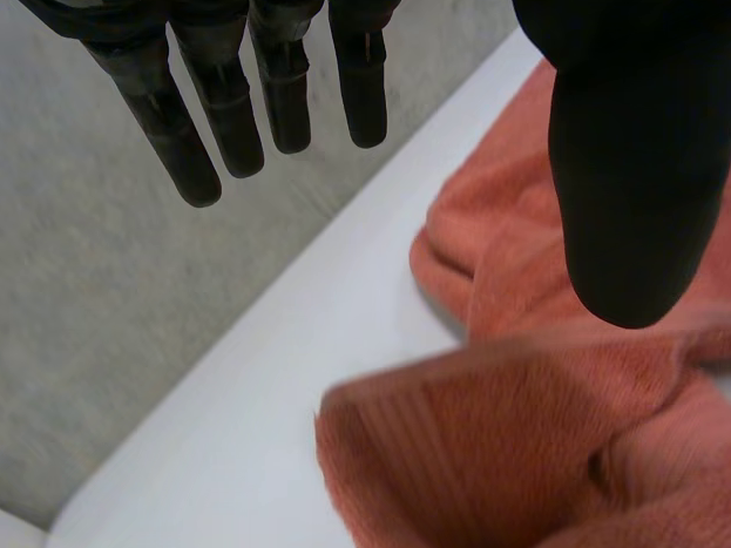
How far apart, point to point, are pixel (74,262) and pixel (279,450) (centimeters)? Return JSON.
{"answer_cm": 38.9}
What's the as-the-crow-flies distance from pixel (275,431) to pixel (194,442) (centimeters)? Return JSON.
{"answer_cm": 13.6}
So how far away from us is pixel (74,262) in this picture (centimeters)? Return JSON.
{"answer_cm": 56.4}
Give me the direct distance from pixel (25,137) to pixel (168,215). [centimeters] Return JSON.
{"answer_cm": 17.4}
Work out which of pixel (275,431) and pixel (137,230) is closer to the camera. Return JSON.
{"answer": "pixel (275,431)"}
Can you tell if pixel (168,215) is closer to the camera than pixel (279,450)? Return JSON.
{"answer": false}
Depth estimate for pixel (194,442), please. [centimeters] Return JSON.
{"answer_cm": 46.4}
